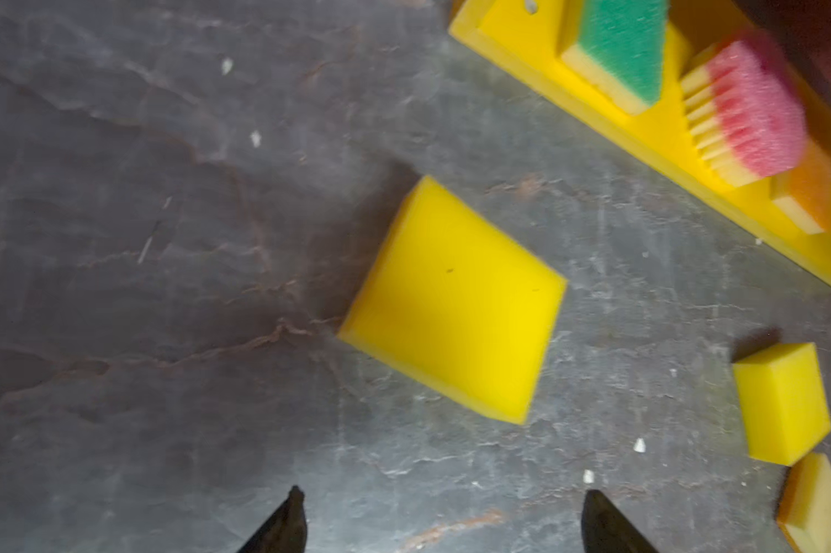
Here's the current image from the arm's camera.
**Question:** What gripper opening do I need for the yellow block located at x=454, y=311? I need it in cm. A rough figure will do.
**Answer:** 9 cm.

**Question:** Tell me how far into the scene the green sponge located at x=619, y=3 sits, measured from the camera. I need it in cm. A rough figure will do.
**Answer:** 23 cm.

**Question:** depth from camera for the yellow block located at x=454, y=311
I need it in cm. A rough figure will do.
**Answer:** 15 cm.

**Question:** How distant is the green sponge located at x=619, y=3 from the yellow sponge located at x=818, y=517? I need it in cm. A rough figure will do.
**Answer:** 39 cm.

